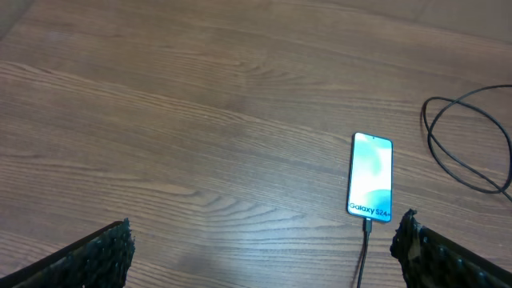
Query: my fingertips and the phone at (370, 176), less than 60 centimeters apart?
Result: yes
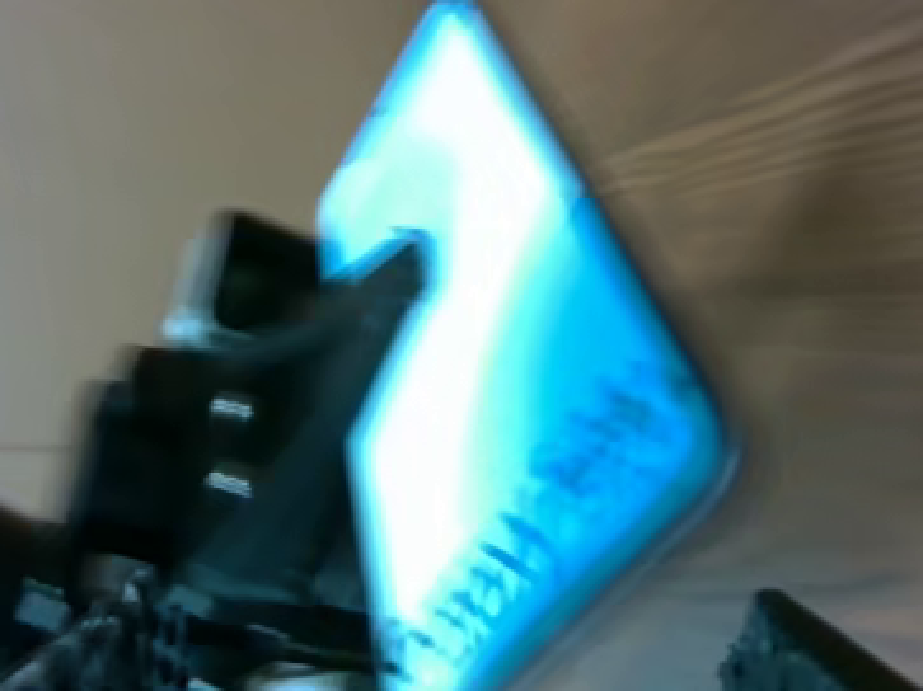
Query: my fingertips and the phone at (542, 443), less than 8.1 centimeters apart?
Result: yes
